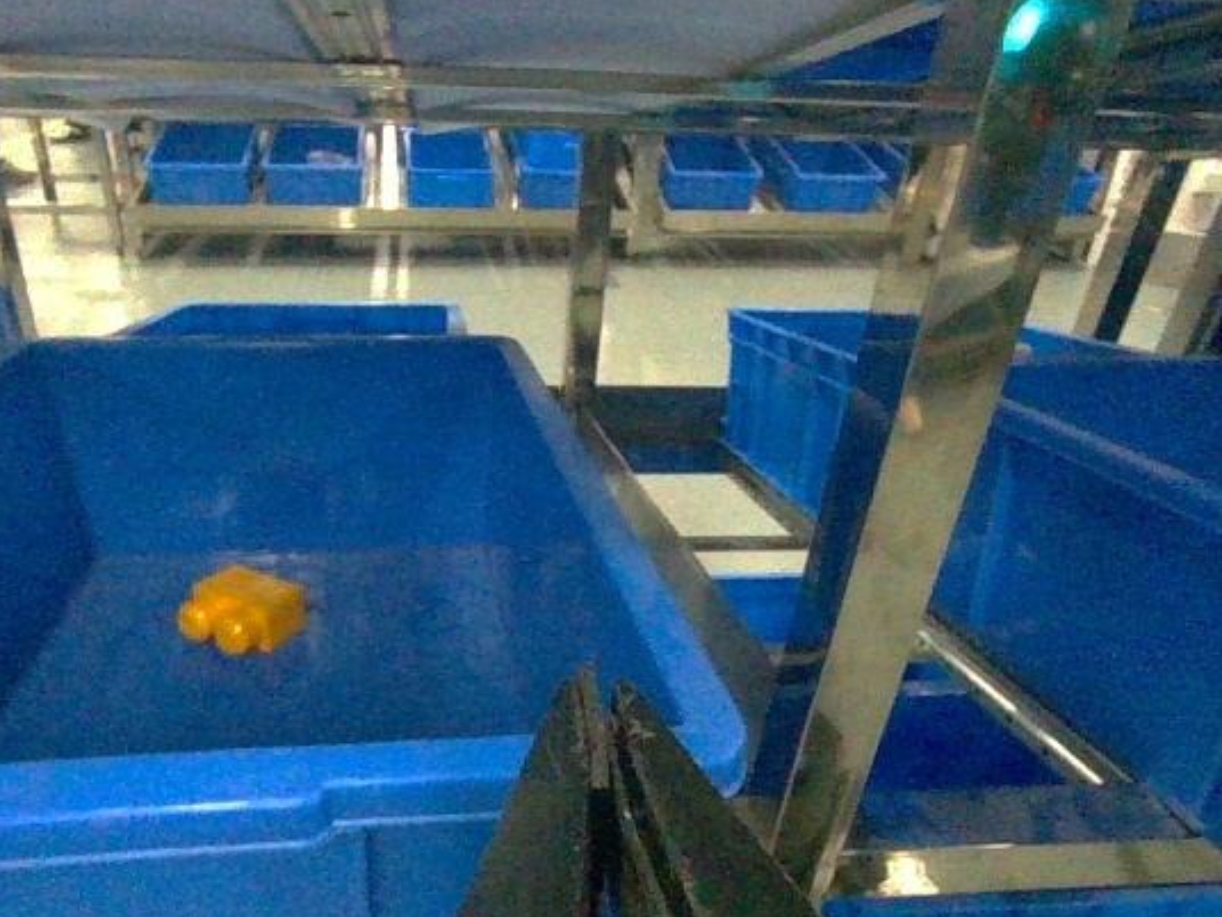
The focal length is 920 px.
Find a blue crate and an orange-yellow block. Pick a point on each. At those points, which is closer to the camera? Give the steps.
Blue crate: pixel (53, 820), depth ≈ 20.9 cm
Orange-yellow block: pixel (247, 610), depth ≈ 57.6 cm
Comparison: 20.9 < 57.6
Closer to the camera: blue crate
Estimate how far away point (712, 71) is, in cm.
47.2
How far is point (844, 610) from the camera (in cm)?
36.0
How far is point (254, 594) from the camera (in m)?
0.59
